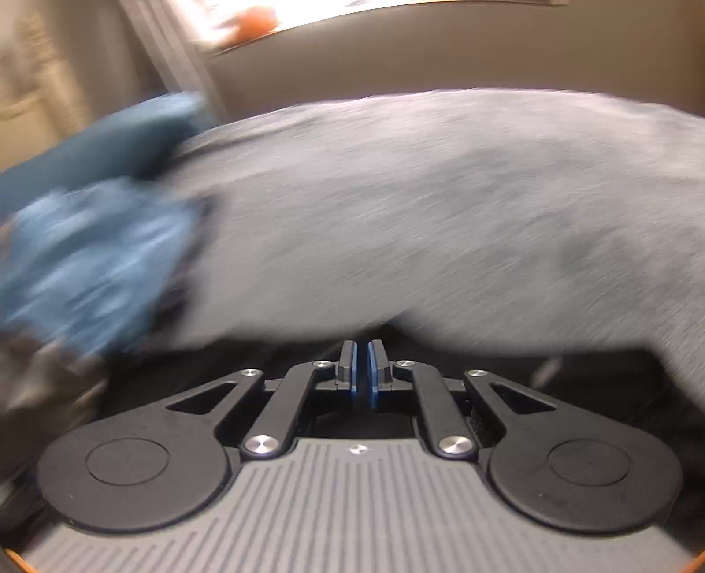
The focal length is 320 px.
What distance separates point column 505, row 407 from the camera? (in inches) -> It's roughly 2.7 in from the lens.
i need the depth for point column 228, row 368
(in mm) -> Around 238 mm.
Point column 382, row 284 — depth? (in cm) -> It's roughly 26.8 cm from the lens.
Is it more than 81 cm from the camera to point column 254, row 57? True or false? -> True
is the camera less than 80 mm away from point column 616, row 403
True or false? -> False
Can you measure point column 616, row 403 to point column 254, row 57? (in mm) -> roughly 1535 mm
